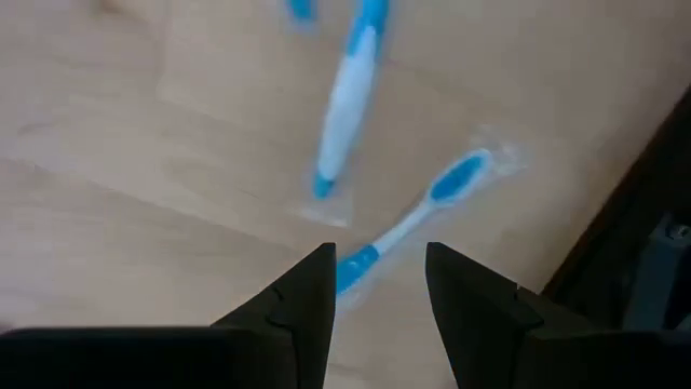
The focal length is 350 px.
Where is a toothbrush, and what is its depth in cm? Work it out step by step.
Pixel: (353, 82)
Edges: (332, 93), (367, 103)
Size in pixels = sqrt((367 - 332)**2 + (103 - 93)**2) = 36 px
True size ~ 1.5 cm
Depth = focal length * true size / size in pixels = 350 * 1.5 / 36 = 14.6 cm
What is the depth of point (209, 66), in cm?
14.0
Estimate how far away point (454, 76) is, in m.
0.14
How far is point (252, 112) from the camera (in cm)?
14.7
